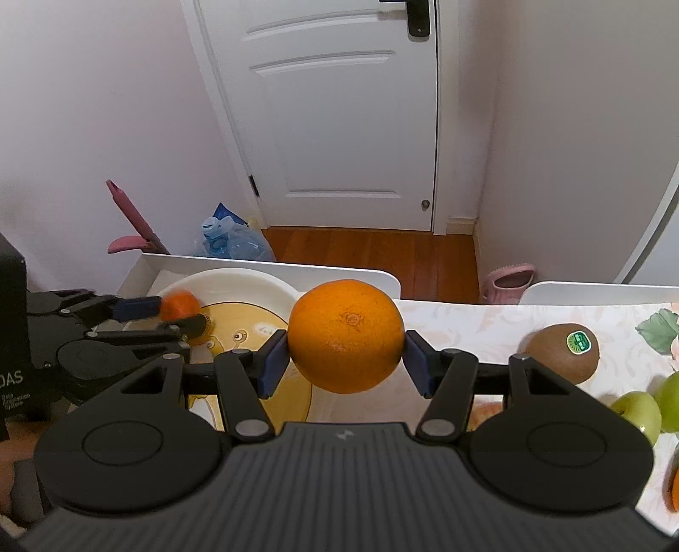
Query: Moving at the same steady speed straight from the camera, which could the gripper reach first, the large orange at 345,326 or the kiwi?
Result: the large orange
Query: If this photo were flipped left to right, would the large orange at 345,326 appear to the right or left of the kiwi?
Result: right
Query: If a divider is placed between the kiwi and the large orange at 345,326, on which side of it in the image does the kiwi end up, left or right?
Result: right
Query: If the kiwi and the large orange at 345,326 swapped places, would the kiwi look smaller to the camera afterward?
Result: no
